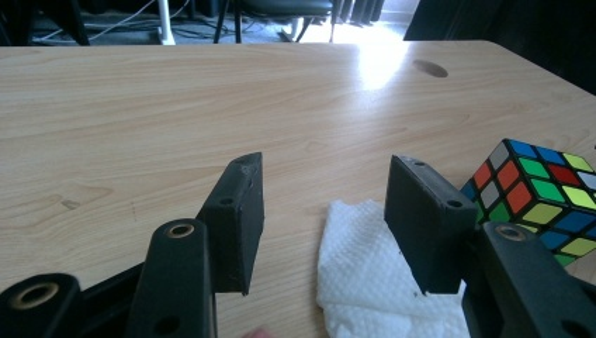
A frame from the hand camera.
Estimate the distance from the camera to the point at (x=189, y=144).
About 22.4cm
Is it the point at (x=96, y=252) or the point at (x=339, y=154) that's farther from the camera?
The point at (x=339, y=154)
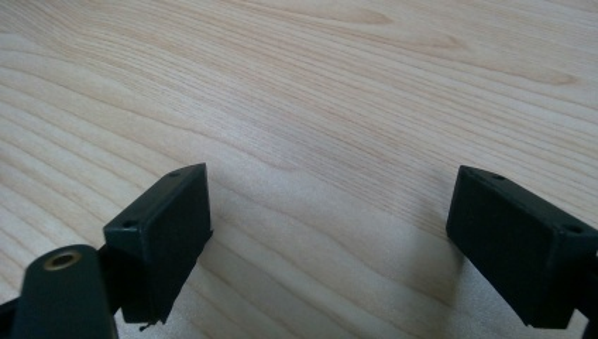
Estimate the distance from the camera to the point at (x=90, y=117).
About 12.3cm
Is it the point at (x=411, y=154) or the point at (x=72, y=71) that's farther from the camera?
The point at (x=72, y=71)
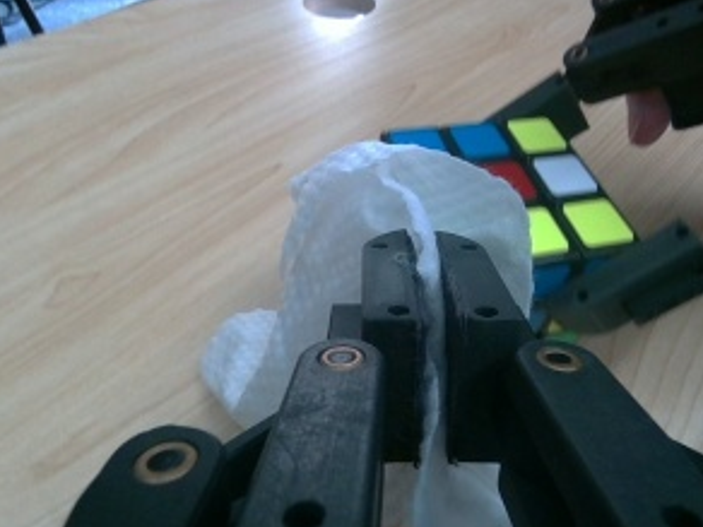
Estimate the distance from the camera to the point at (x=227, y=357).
About 17.1cm
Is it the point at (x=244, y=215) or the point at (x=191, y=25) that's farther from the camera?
The point at (x=191, y=25)
